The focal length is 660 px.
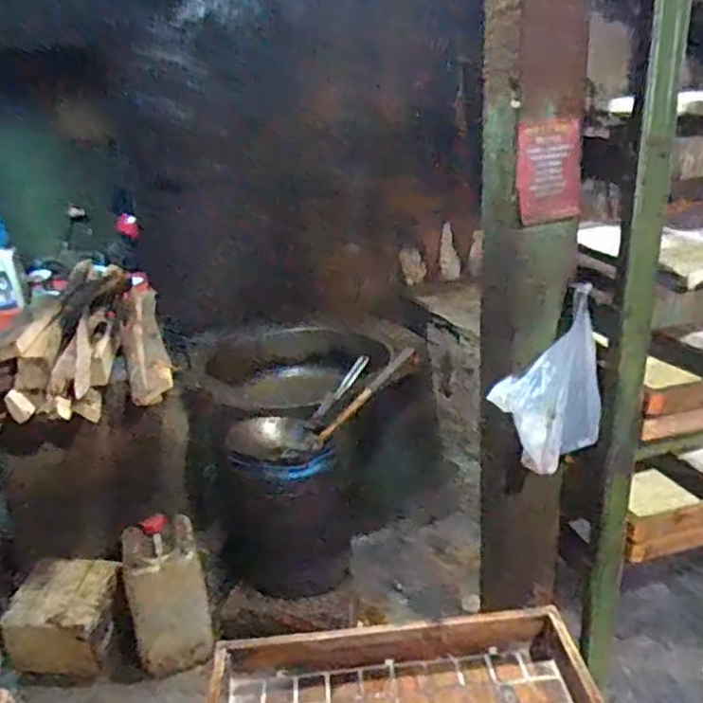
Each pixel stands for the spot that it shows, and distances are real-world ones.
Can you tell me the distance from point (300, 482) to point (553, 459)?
1.006m

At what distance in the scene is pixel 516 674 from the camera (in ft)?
3.421

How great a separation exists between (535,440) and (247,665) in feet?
2.487

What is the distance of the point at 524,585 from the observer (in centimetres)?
171.9

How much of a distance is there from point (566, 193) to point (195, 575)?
1.537 meters

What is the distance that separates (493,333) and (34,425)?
4.226 feet

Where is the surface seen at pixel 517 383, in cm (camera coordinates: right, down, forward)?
(36.4, 6.9, 144.1)

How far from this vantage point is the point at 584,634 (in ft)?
5.328

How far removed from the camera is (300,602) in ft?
6.987

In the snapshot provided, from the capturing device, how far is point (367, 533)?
2285 mm

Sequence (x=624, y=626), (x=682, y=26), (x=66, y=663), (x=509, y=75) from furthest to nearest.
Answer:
(x=624, y=626)
(x=66, y=663)
(x=509, y=75)
(x=682, y=26)

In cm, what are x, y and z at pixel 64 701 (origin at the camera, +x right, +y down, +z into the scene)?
(-76.2, 93.1, 175.3)

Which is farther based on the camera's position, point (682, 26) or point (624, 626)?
point (624, 626)

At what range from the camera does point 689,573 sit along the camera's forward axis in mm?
2430

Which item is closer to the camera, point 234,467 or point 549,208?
point 549,208

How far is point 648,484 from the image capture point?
1.681 meters

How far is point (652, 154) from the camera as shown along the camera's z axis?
1.231m

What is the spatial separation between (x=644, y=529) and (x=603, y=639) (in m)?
0.313

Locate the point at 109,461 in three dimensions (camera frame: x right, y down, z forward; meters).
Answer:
(-0.785, 0.358, 2.138)

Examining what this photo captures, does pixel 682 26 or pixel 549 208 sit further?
pixel 549 208

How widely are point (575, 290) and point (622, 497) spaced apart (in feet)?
1.657

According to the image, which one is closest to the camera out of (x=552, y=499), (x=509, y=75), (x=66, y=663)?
(x=509, y=75)

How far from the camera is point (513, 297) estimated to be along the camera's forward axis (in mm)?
1471
